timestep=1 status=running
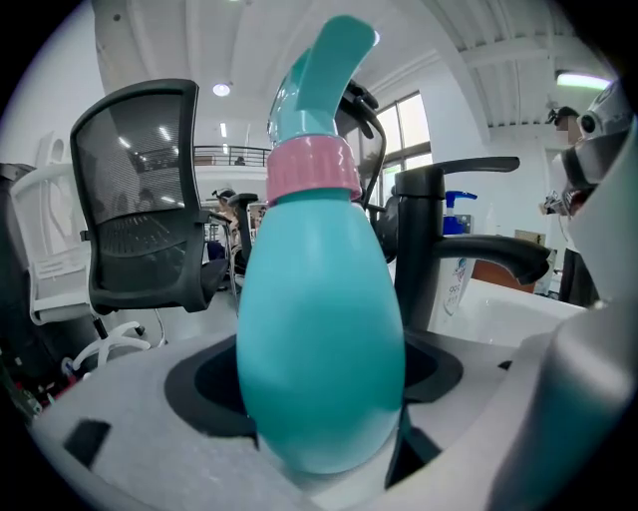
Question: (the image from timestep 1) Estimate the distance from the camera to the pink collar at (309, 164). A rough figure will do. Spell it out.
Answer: seven centimetres

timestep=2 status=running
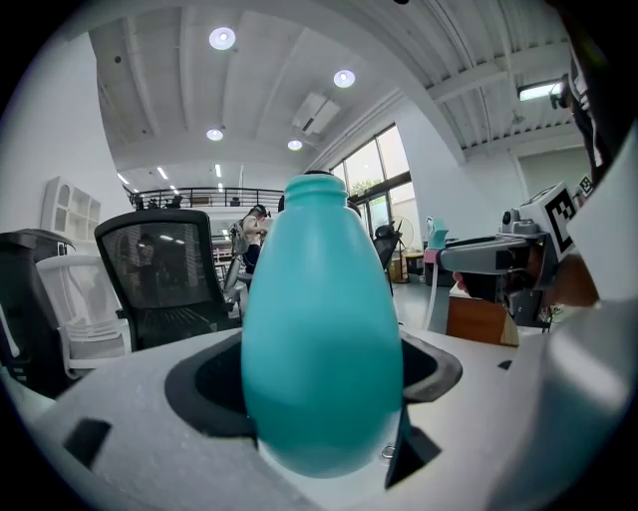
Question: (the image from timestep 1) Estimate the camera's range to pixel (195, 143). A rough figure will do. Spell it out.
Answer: three hundred forty-two centimetres

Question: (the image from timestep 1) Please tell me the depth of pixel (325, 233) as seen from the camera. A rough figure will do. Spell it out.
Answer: six centimetres

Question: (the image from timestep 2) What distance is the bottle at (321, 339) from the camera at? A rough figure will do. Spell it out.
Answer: six centimetres

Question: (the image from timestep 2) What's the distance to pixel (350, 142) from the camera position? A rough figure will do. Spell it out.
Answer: four hundred twenty-one centimetres

